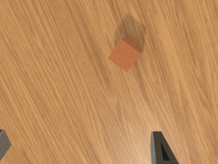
the spot at (x=77, y=48) vs the spot at (x=209, y=58) farther ... The spot at (x=77, y=48)
distance from the spot at (x=77, y=48) to the cube seen at (x=125, y=53) ... 0.075 m
measured depth of the spot at (x=191, y=109) ... 0.223 m
the cube seen at (x=125, y=53) distance from viewpoint ... 0.198 m
the spot at (x=133, y=34) z distance from camera ... 0.216 m
the spot at (x=63, y=57) to the spot at (x=133, y=34) dist ... 0.099 m
the spot at (x=214, y=45) camera range ... 0.192 m
the spot at (x=86, y=45) depth (from camera) ... 0.238 m
